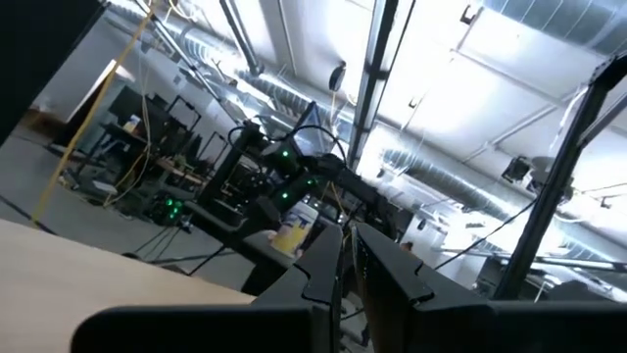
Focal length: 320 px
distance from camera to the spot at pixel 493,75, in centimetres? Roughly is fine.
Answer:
293 centimetres.
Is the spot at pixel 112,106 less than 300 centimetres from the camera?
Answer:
No.
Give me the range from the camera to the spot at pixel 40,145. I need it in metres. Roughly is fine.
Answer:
4.79 metres.
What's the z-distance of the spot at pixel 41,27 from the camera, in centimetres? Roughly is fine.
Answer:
203 centimetres.
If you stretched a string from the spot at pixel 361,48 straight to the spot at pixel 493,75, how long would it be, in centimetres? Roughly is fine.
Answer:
140 centimetres.
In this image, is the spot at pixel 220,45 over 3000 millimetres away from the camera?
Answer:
Yes.
